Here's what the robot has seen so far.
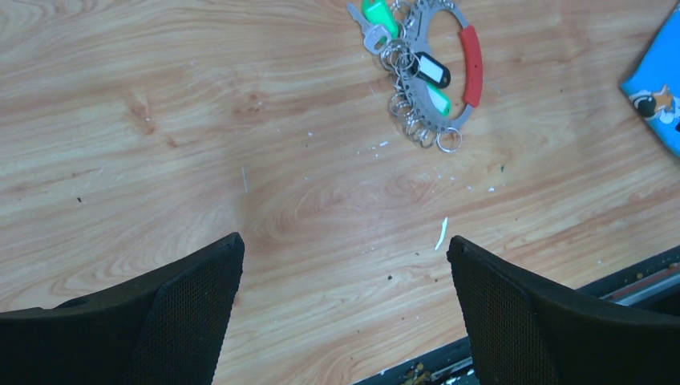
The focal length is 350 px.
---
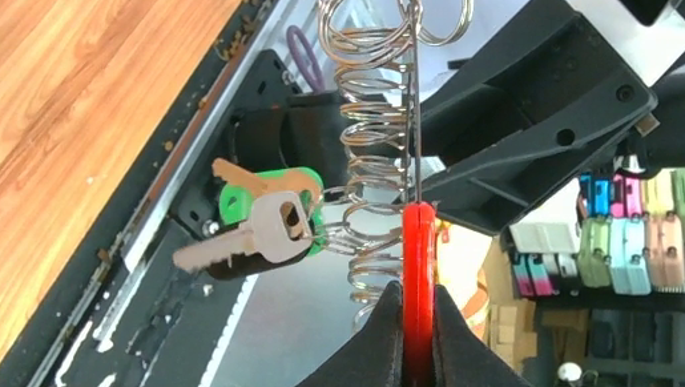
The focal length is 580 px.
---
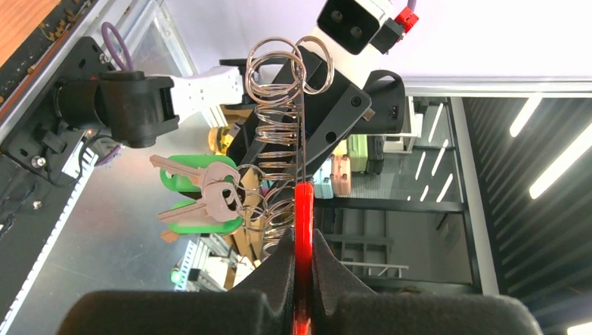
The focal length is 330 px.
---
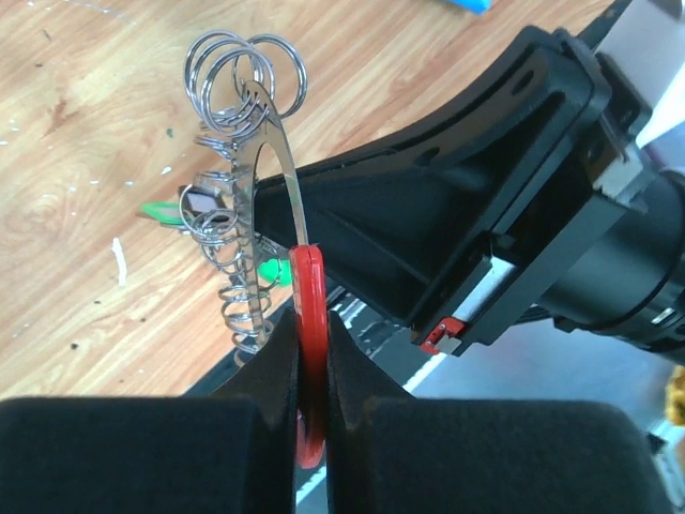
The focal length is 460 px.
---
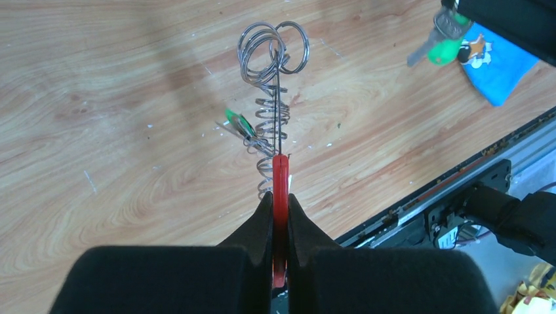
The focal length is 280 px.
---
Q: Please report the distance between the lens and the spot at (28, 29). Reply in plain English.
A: The camera is 199 millimeters from the spot at (28, 29).
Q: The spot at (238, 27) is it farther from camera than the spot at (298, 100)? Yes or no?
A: No
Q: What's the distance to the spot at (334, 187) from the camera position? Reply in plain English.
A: Around 360 millimeters.
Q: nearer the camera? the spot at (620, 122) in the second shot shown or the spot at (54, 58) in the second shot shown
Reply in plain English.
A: That's the spot at (620, 122) in the second shot shown.
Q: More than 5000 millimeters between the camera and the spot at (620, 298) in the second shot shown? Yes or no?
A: No
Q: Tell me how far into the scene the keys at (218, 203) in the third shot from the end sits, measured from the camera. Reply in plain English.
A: I'd estimate 197 millimeters.
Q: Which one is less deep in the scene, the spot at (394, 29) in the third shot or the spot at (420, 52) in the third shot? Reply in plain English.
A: The spot at (394, 29) in the third shot is nearer.
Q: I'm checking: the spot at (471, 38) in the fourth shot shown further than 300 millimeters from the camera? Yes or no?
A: Yes
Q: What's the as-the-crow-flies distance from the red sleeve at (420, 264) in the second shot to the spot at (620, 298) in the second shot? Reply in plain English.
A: It's about 4034 millimeters.
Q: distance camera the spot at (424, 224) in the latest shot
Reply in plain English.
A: Around 462 millimeters.
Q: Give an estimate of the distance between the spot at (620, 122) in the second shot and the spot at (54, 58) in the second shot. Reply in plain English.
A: It comes to 350 millimeters.
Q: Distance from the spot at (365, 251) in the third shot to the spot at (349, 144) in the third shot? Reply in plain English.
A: About 1489 millimeters, straight-line.
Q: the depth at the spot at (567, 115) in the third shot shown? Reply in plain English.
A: About 2498 millimeters from the camera.
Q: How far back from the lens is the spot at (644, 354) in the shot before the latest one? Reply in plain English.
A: Approximately 603 millimeters.
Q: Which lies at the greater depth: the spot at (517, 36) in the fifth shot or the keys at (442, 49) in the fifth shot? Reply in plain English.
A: My answer is the keys at (442, 49) in the fifth shot.
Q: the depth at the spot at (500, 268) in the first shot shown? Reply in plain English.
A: Around 105 millimeters.
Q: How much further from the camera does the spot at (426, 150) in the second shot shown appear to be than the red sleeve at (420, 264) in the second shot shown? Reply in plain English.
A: Around 174 millimeters, I think.
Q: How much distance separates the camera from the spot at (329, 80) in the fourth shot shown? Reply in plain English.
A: Somewhere near 347 millimeters.
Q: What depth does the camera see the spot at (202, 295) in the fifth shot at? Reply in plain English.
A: 31 millimeters from the camera.
